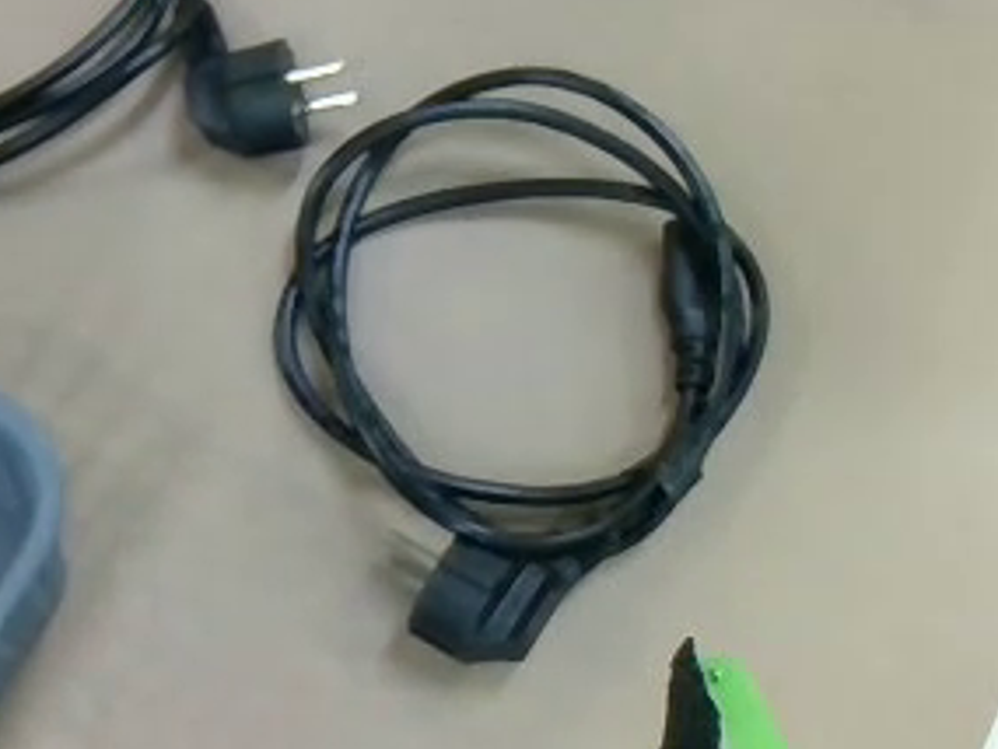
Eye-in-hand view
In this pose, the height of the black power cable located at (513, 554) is 32 mm.
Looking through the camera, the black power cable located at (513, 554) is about 376 mm away.
